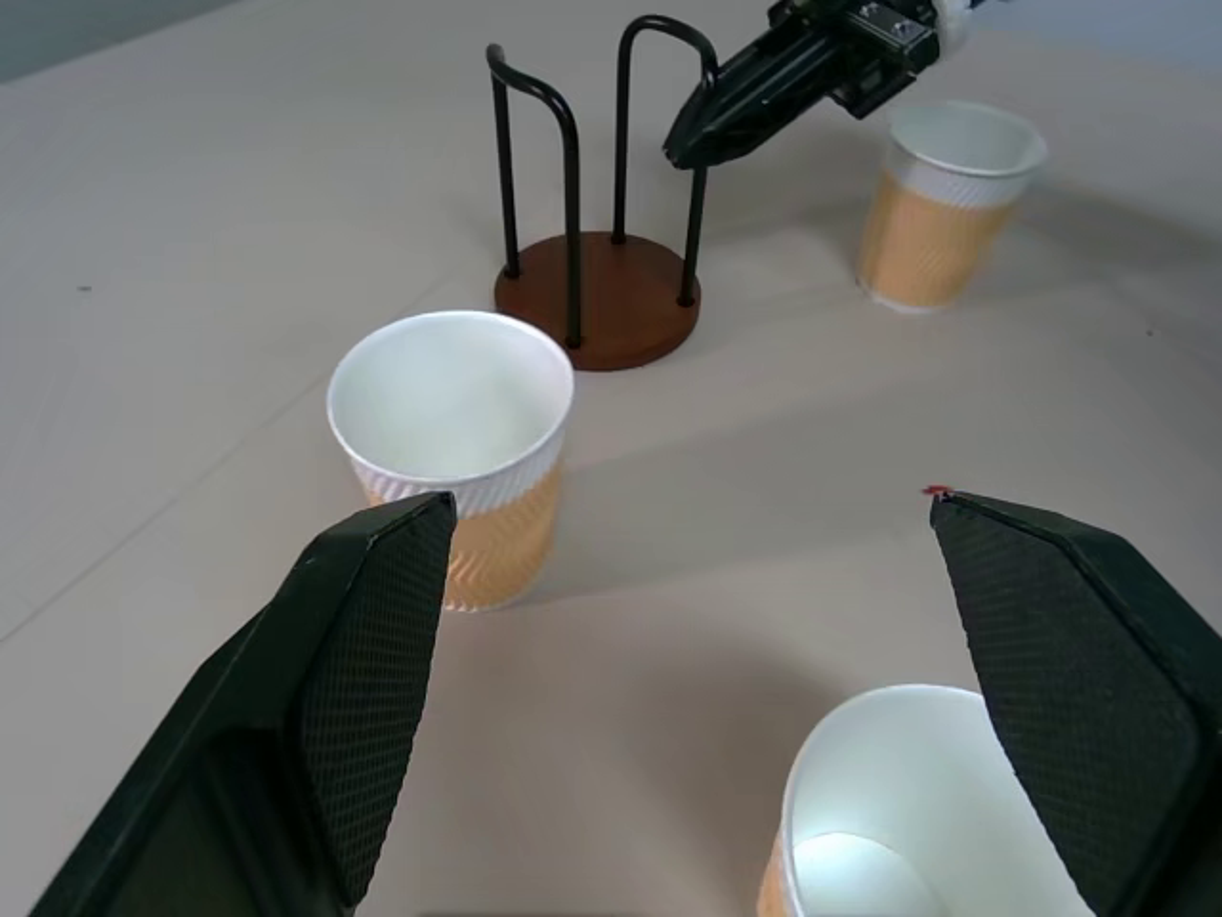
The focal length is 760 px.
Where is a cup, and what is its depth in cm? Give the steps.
Location: (451, 402)
Edge pixels: (410, 318), (541, 566)
Apparent size = √((541 - 410)² + (566 - 318)²) = 280 px
Actual size ≈ 9.9 cm
Distance = focal length × actual size / apparent size = 760 × 9.9 / 280 = 26.9 cm
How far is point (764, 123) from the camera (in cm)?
31.2
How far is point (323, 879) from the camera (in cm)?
6.8
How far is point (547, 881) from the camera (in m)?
0.218
